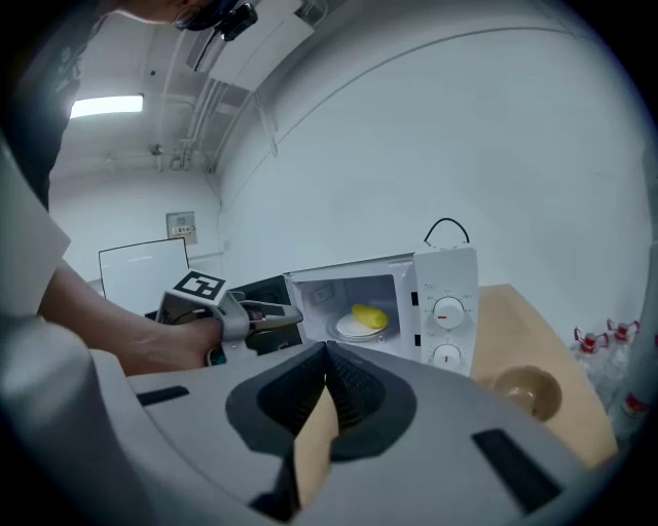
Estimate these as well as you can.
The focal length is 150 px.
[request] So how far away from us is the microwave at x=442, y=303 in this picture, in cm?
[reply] 15.8 cm.
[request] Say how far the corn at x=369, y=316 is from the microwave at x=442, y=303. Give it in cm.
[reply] 23.5 cm.
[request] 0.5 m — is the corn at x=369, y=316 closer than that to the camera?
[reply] Yep.
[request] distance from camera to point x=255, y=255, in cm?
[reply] 159.0 cm.
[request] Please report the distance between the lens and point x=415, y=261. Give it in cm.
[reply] 17.8 cm.
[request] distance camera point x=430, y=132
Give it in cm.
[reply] 51.0 cm.
